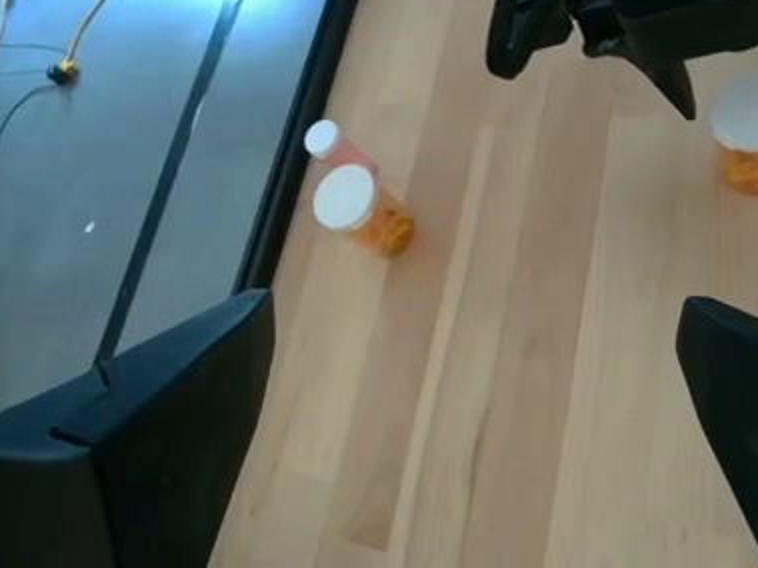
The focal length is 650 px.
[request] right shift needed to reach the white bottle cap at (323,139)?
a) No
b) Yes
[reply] a)
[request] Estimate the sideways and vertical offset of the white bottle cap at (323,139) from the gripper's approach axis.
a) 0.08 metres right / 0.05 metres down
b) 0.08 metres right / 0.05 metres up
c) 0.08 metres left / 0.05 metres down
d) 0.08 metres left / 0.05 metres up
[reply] c)
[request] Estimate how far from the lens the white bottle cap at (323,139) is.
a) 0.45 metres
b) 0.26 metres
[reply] a)
